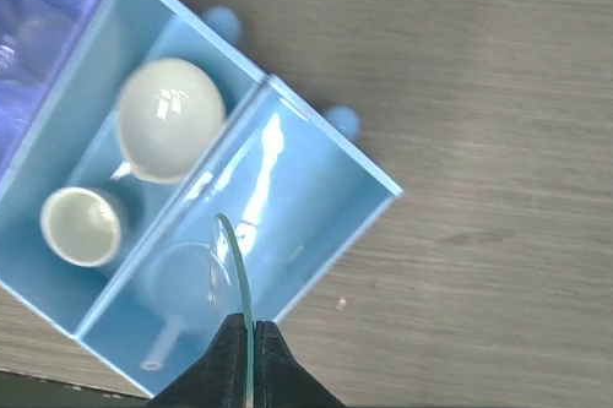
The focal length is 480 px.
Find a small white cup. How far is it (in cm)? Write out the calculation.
Position in the image: (81, 219)
Edges: (83, 188), (83, 266)
Apparent span = 266 - 188 = 78 px
Physical span: about 4.4 cm
Depth = focal length * physical span / apparent span = 480 * 4.4 / 78 = 27.1 cm
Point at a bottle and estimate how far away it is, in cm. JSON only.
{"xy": [3, 30], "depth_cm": 21.6}
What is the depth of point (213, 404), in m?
0.082
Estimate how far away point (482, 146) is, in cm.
26.7
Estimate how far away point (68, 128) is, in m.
0.249
